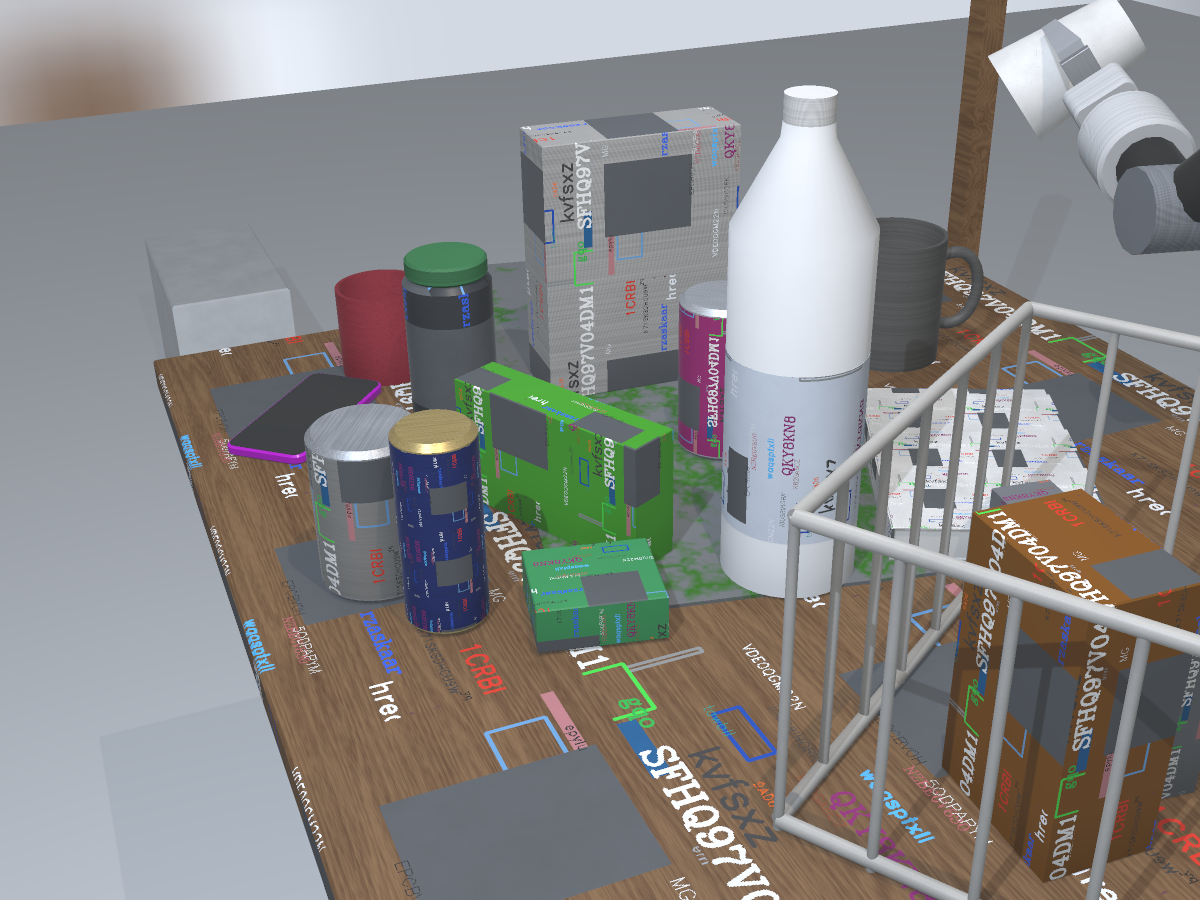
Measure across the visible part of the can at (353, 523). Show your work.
Physical size ≈ 12.4 cm
Endpoints: (350, 599), (358, 405)
Size in pixels = sqrt((358 - 350)^2 + (599 - 405)^2) = 194 px
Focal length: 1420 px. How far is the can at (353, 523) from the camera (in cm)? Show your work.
Distance = focal length * physical size / size in pixels = 1420 * 12.4 / 194 = 90.8 cm
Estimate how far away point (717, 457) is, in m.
1.061
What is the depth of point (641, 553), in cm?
89.6
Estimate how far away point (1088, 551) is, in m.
0.654
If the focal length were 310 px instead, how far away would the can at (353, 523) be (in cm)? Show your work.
Distance = focal length * physical size / size in pixels = 310 * 12.4 / 194 = 19.8 cm
